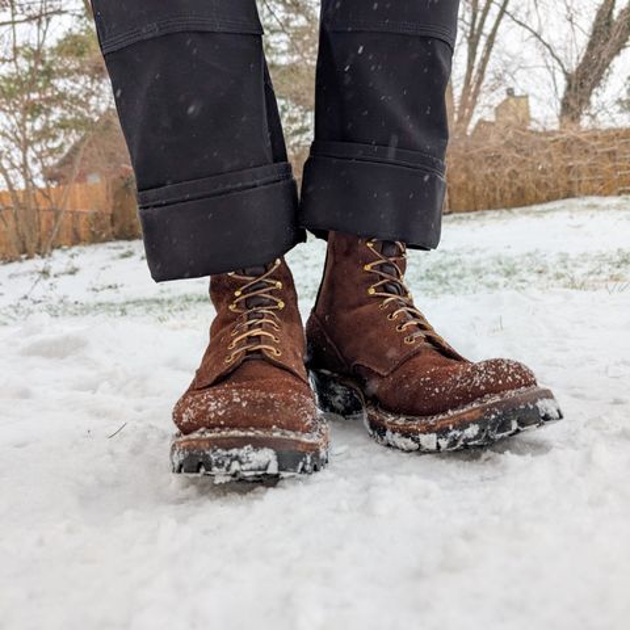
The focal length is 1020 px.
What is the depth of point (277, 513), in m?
0.75
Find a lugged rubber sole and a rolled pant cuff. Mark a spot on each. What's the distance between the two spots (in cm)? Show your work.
Lugged rubber sole: pixel (440, 425), depth ≈ 84.3 cm
Rolled pant cuff: pixel (219, 222), depth ≈ 88.5 cm
Gap across the image ≈ 25.4 cm
Depth gap = 88.5 - 84.3 = 4.2 cm
Straight-line distance = √(gap across the image² + depth gap²) = √(25.4² + 4.2²) = 25.7 cm
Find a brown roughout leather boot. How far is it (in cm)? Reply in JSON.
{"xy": [408, 361], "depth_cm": 91.3}
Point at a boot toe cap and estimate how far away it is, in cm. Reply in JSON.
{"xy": [452, 386], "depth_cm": 85.8}
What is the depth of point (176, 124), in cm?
87.7
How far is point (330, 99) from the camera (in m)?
0.94
